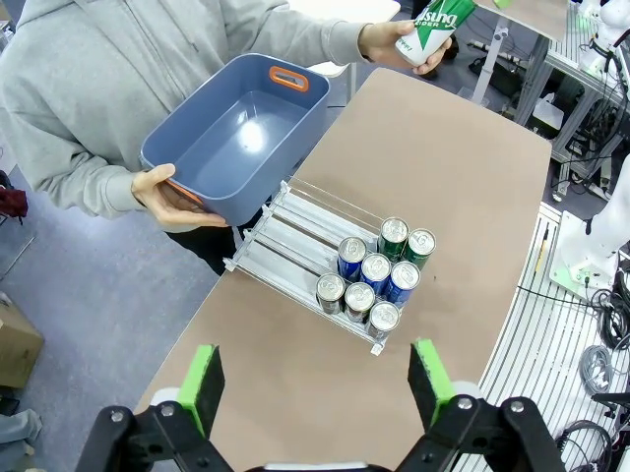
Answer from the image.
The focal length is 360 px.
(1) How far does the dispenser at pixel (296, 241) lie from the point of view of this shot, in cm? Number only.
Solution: 78.3
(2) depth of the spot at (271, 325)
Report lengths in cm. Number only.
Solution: 71.5
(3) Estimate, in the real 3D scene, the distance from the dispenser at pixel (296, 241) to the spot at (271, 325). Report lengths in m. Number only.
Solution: 0.194
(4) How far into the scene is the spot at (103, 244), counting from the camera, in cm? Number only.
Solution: 183.0
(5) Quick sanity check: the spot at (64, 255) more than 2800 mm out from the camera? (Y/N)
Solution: N
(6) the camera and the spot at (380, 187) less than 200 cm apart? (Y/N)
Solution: Y
